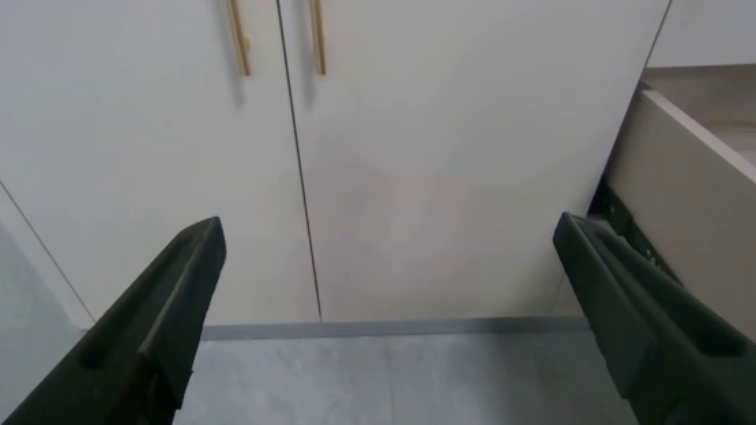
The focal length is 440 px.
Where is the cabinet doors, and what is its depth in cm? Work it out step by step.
Pixel: (470, 150)
Edge pixels: (305, 160), (605, 160)
Size in the image = 605 − 305 = 300 px
True size ≈ 38.3 cm
Distance from the camera = focal length × true size / size in the image = 440 × 38.3 / 300 = 56.2 cm
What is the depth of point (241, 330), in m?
0.84
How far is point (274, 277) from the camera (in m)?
0.69
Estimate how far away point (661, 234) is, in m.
0.52
